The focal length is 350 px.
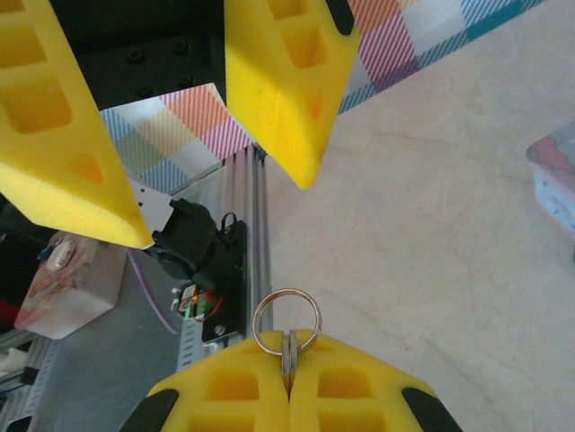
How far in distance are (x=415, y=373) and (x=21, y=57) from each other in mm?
354

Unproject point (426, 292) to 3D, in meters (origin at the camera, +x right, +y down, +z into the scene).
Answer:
(0.147, 0.077, 0.362)

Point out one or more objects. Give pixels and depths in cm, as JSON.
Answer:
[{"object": "pale blue tin", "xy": [555, 176], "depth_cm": 28.1}, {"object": "key", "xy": [287, 350], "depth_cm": 7.7}]

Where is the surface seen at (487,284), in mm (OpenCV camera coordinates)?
(195, 64, 334)

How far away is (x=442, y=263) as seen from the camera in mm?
370

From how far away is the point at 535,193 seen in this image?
0.36 m

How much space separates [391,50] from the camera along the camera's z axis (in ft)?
2.03

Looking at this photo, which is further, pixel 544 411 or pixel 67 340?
pixel 67 340

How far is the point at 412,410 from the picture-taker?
0.06 meters

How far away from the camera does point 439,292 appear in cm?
35.4

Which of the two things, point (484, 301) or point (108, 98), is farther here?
point (484, 301)

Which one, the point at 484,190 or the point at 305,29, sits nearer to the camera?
the point at 305,29

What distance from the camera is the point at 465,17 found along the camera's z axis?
0.59m

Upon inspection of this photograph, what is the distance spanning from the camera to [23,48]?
0.222 feet

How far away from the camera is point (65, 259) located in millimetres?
681

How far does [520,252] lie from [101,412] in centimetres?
58.9

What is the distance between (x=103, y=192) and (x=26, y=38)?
33 mm

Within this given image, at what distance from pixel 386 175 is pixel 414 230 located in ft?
0.35
